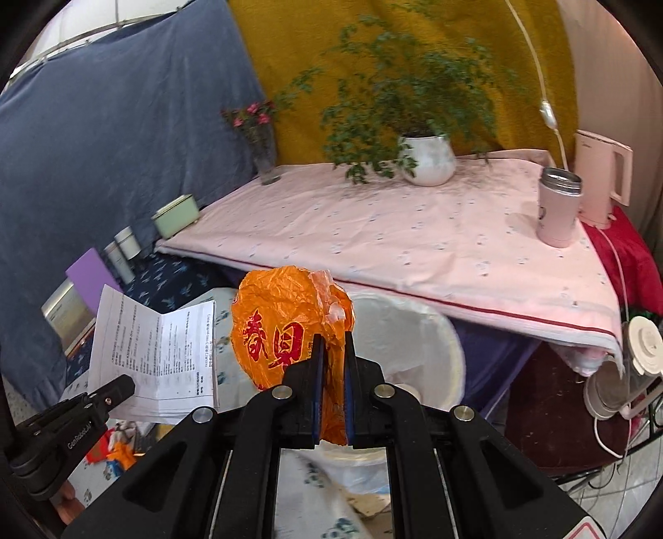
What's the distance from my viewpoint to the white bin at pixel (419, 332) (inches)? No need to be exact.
14
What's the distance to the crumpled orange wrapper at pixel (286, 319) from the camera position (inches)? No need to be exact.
6
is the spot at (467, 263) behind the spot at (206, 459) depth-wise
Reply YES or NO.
YES
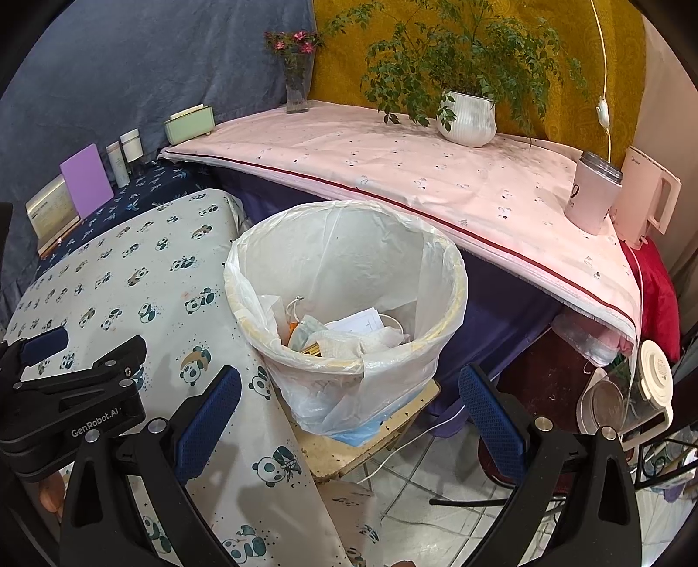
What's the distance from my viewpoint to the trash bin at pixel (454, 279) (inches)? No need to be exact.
10
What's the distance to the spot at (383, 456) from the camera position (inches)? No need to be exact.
31
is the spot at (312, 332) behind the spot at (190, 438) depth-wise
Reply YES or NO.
YES
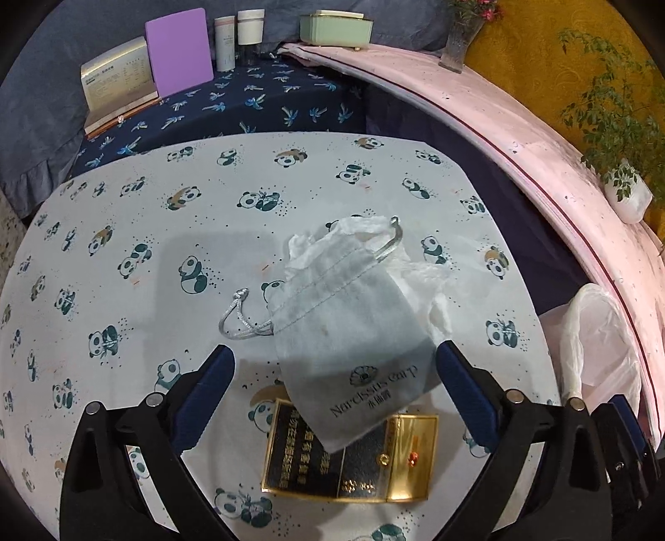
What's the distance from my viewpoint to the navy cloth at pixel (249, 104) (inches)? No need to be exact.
16
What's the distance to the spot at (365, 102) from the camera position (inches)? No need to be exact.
22
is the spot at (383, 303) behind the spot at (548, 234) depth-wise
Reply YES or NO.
NO
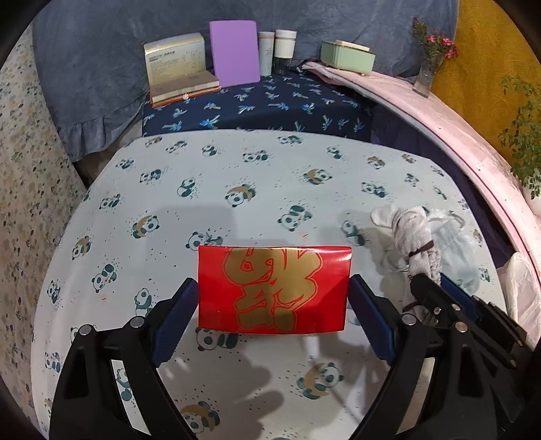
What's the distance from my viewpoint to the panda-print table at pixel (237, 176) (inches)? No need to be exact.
10
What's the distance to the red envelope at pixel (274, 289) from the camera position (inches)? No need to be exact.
4
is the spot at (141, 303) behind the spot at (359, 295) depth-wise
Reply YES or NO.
YES
